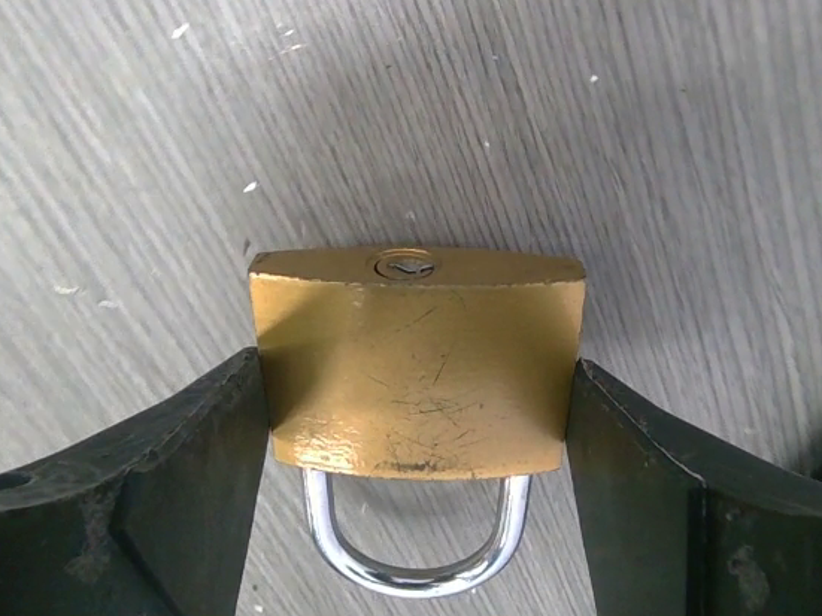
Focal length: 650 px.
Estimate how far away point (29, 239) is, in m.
0.152
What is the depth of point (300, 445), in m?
0.139
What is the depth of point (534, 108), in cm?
13.8
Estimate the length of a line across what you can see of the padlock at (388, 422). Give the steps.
Actual size: about 6.3 cm
Edge pixels: (272, 422), (564, 422)
Apparent size = 564 - 272 = 292 px
